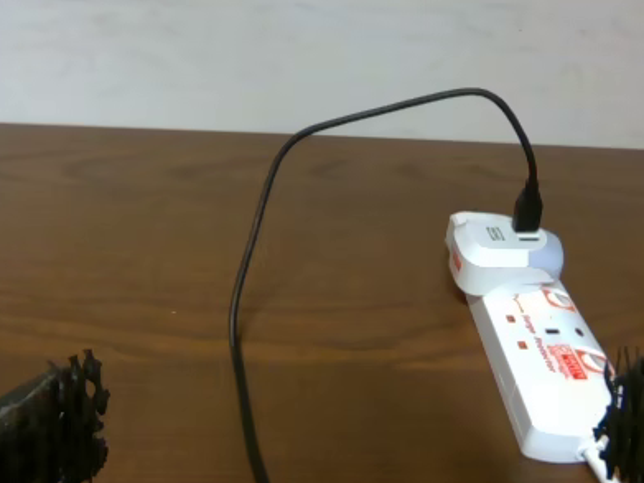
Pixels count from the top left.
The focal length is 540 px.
Of pixel (490, 384) and pixel (9, 145), the shallower in depth is pixel (490, 384).
Of pixel (424, 43) and pixel (348, 233), the shallower in depth is pixel (348, 233).
Of pixel (442, 368) and pixel (363, 137), the shallower in depth is pixel (442, 368).
Measured from the camera, pixel (516, 284) is 0.337 m away.
The direct distance between pixel (490, 384) and pixel (363, 137) works out to 0.365 m.
